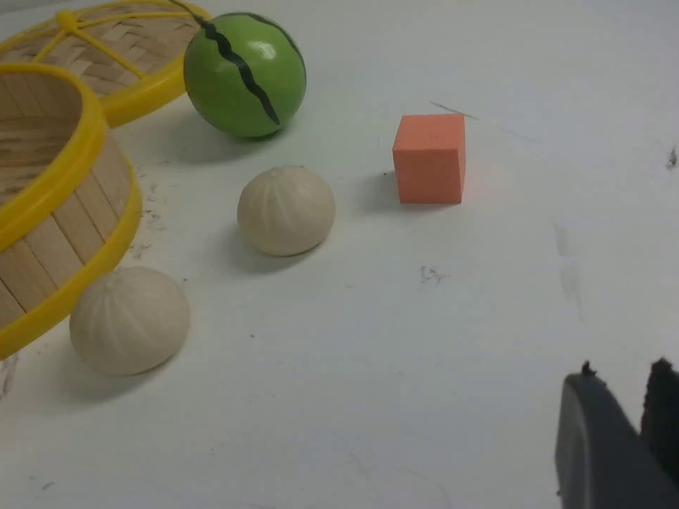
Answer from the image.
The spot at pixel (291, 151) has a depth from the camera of 41.5 cm.
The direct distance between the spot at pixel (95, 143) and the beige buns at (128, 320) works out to 11.2 cm.
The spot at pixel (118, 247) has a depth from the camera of 36.3 cm.
